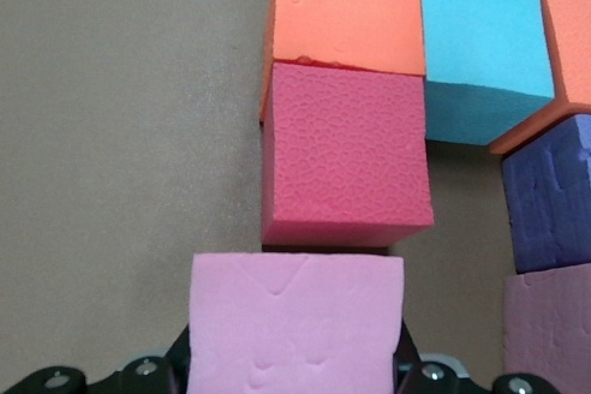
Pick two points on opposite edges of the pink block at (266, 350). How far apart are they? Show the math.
Physical size ≈ 5.3 cm
Opposite edges: (191, 349), (393, 354)
Size in the image = √((393 − 191)² + (354 − 349)²) = 202 px
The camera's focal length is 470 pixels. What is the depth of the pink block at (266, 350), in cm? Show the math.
Depth = focal length × physical size / size in the image = 470 × 5.3 / 202 = 12.3 cm
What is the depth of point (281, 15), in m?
0.180
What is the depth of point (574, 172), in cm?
19.7
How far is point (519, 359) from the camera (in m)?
0.206
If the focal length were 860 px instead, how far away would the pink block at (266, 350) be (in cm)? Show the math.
Depth = focal length × physical size / size in the image = 860 × 5.3 / 202 = 22.6 cm
